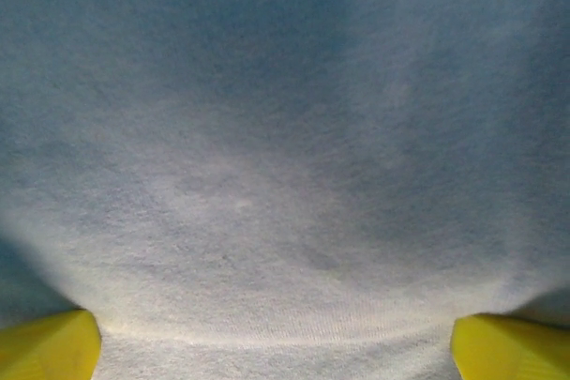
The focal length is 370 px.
<question>Along the gripper frame's vertical axis, how far is the cloth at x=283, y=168 from where the gripper points? Roughly is fine. Don't use digits.</question>
<answer>Four centimetres up.</answer>
